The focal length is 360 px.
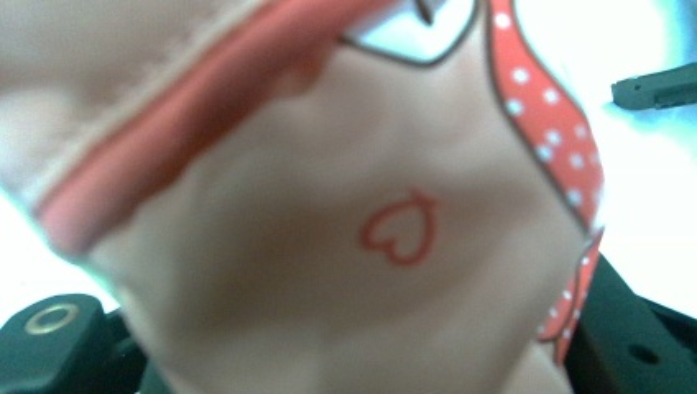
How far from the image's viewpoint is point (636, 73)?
0.219 metres

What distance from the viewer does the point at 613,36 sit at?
0.223 m

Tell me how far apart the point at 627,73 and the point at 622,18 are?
0.123ft

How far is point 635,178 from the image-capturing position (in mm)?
208

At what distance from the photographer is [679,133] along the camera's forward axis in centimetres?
21.6

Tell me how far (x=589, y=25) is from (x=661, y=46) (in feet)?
0.152

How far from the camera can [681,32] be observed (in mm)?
224

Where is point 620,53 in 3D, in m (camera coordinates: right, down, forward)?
(0.170, -0.090, 0.221)

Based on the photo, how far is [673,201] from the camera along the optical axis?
0.207 metres

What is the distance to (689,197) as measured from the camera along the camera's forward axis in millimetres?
208

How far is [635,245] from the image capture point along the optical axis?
0.656 ft

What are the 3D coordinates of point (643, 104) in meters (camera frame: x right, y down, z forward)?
(0.159, -0.050, 0.191)

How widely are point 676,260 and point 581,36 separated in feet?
0.471

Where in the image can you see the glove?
(395, 238)
